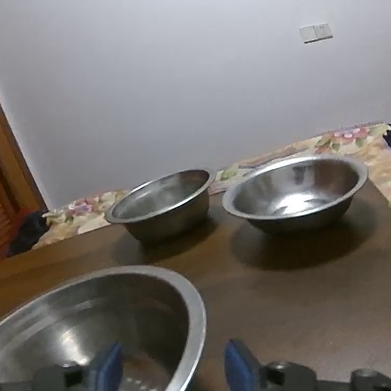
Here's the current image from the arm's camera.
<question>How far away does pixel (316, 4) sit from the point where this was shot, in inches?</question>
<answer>Depth: 75.1 inches.</answer>
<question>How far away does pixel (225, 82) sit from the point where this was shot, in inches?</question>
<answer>Depth: 84.2 inches.</answer>
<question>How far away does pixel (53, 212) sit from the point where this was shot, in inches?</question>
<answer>Depth: 60.9 inches.</answer>
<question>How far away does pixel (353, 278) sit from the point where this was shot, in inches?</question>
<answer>Depth: 9.7 inches.</answer>
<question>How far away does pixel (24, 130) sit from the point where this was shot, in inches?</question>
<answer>Depth: 94.5 inches.</answer>
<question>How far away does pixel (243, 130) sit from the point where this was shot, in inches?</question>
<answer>Depth: 87.6 inches.</answer>
